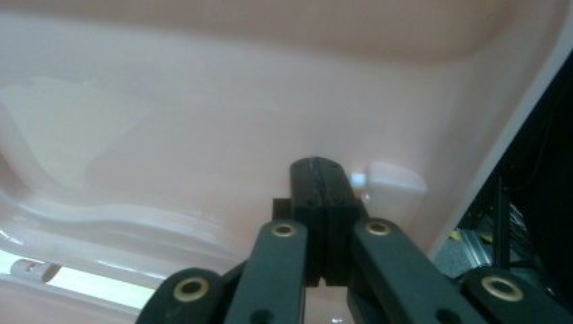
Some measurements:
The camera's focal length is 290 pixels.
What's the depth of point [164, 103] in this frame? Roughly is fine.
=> Approximately 14 cm.
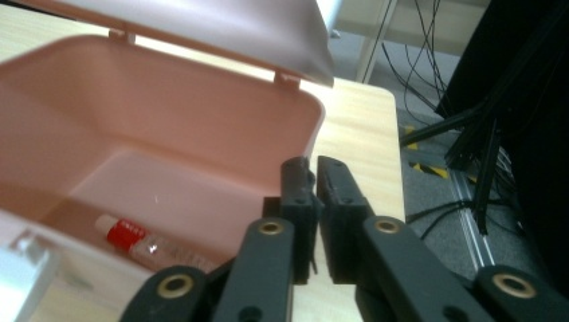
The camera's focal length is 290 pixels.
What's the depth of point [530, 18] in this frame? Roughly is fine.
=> Approximately 94 cm.
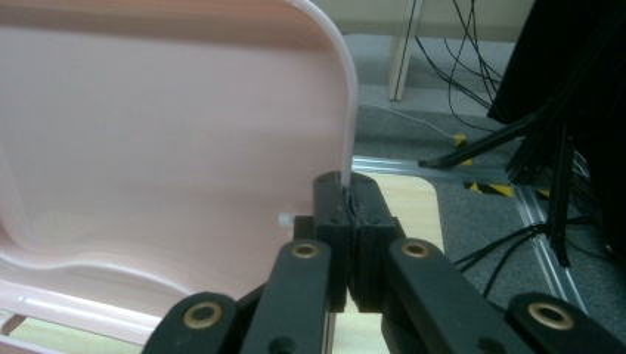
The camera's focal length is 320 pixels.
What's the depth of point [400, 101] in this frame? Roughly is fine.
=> Approximately 151 cm.
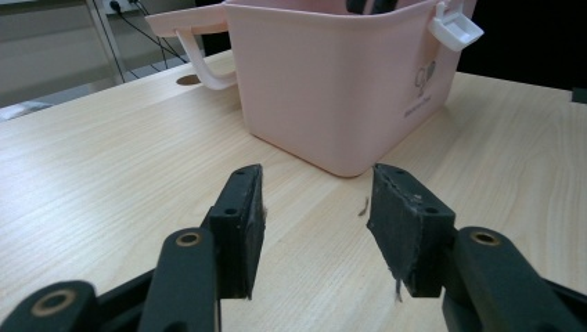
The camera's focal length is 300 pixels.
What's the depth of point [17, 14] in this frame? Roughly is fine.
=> Approximately 112 cm.
